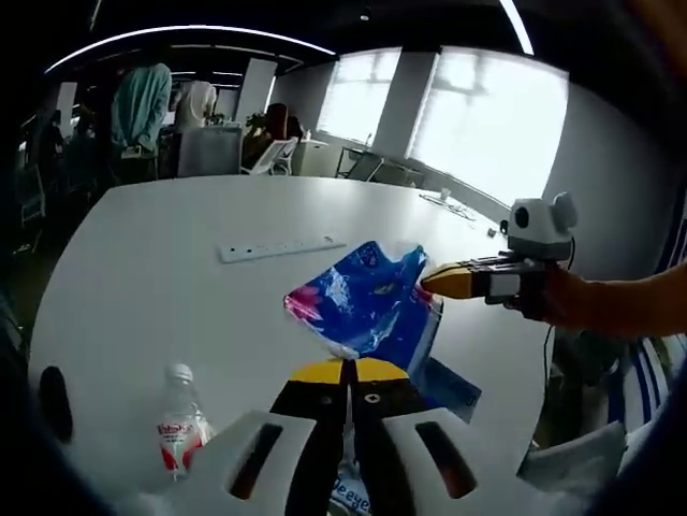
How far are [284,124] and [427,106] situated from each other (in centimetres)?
184.1

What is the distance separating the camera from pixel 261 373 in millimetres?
225

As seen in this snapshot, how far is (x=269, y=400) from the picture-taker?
0.200m

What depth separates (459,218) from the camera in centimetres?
120.3

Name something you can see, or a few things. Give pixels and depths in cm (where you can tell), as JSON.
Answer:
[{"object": "blue packet", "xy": [360, 303], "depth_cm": 15.9}, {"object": "bench", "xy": [150, 269]}]

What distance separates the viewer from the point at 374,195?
3.454 feet

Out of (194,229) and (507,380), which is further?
(194,229)

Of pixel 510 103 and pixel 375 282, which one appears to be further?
pixel 510 103

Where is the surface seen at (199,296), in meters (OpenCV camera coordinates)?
(-0.230, 0.060, 0.287)

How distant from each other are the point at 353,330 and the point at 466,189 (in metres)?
2.537

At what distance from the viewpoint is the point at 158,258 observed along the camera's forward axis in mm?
314

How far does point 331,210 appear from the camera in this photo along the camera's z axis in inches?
28.64

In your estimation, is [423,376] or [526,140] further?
[526,140]

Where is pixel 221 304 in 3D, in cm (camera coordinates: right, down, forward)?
(-18.8, 7.0, 29.1)

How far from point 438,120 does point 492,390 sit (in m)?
2.867

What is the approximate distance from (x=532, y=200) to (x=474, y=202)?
2330mm

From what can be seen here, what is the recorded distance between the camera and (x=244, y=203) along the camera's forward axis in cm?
60.3

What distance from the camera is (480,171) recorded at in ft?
6.702
